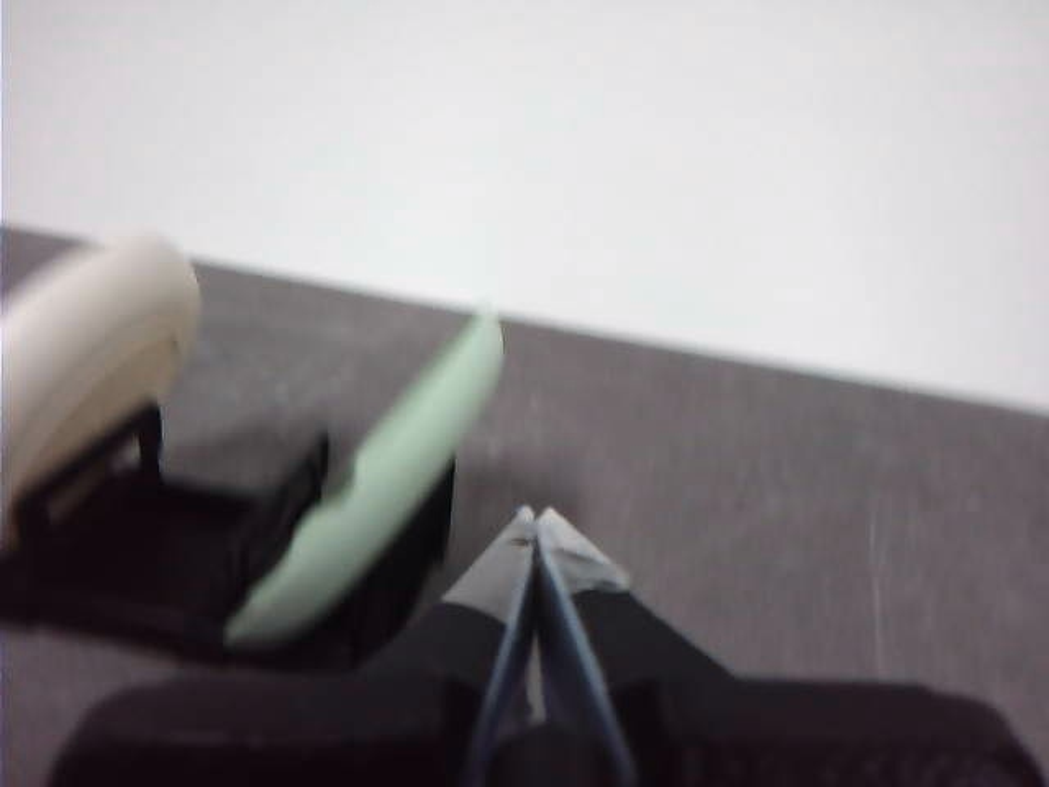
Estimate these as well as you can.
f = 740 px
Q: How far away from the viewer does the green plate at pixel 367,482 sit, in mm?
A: 266 mm.
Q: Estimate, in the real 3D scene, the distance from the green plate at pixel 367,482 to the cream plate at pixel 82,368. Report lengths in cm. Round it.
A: 15 cm.
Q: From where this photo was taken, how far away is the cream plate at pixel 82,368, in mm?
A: 317 mm.
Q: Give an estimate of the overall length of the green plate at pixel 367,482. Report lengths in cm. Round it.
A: 16 cm.
